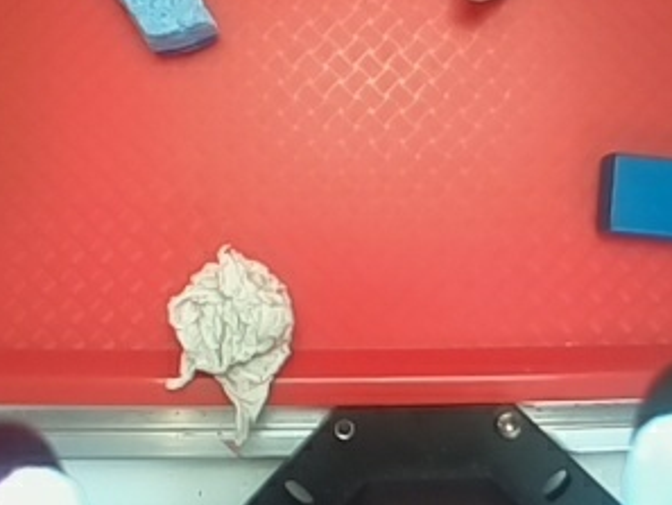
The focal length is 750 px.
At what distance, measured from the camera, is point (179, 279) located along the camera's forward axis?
290mm

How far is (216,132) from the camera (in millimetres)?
289

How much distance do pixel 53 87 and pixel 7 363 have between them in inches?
4.21

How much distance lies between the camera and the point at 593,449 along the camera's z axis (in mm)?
287

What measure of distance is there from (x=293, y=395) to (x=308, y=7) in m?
0.148

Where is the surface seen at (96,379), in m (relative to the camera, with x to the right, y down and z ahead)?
(-0.088, 0.046, 0.277)

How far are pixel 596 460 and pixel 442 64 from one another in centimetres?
16.5

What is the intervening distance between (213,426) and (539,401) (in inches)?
4.82

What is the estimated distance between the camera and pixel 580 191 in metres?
0.288

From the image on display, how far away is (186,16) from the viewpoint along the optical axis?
26.7 centimetres

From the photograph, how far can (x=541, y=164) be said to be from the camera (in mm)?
288

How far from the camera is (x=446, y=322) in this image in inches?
11.36

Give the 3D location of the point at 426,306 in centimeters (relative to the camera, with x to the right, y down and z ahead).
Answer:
(3.5, 2.1, 28.9)

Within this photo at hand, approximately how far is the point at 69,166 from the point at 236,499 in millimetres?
144

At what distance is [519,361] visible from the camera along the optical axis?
28.0 cm

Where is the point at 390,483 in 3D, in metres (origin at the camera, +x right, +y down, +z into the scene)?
(0.019, 0.082, 0.268)

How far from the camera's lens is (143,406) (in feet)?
0.906

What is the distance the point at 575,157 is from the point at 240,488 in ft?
0.599
